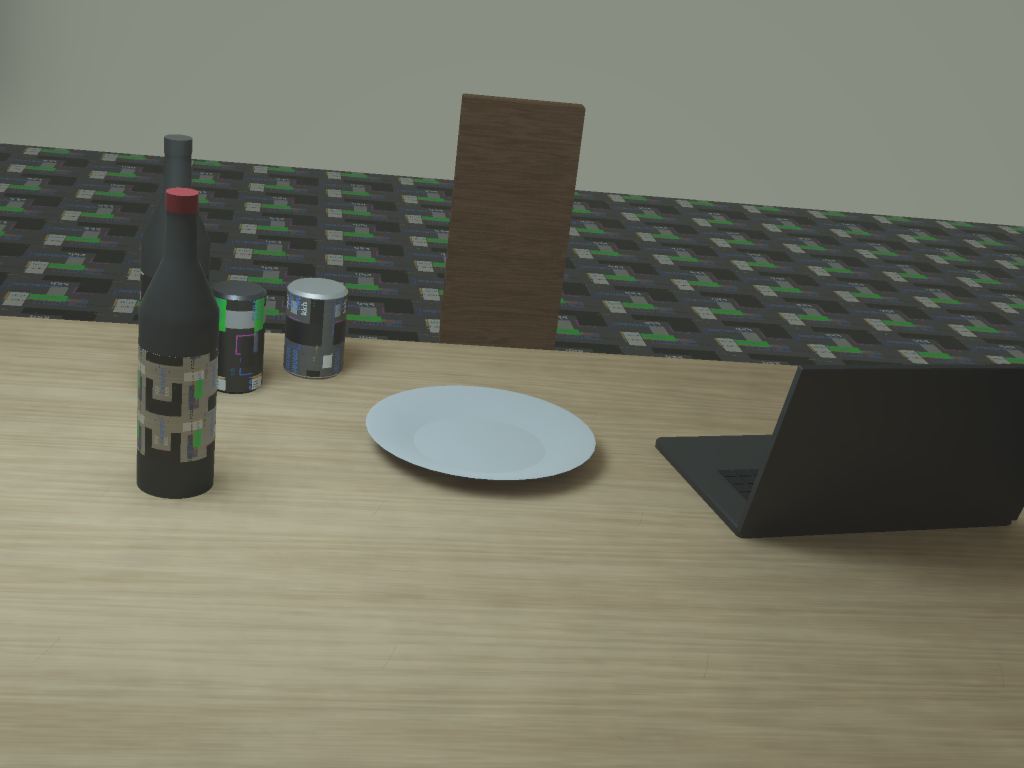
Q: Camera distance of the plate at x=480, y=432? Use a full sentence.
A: The distance between the lens and the plate at x=480, y=432 is 5.2 ft.
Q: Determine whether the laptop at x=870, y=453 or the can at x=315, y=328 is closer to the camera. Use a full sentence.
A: Of the laptop at x=870, y=453 and the can at x=315, y=328, the camera is closer to the laptop.
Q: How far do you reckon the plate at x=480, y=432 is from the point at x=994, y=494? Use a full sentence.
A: Measured in 3D, the distance from the plate at x=480, y=432 to the point at x=994, y=494 is 1.9 ft.
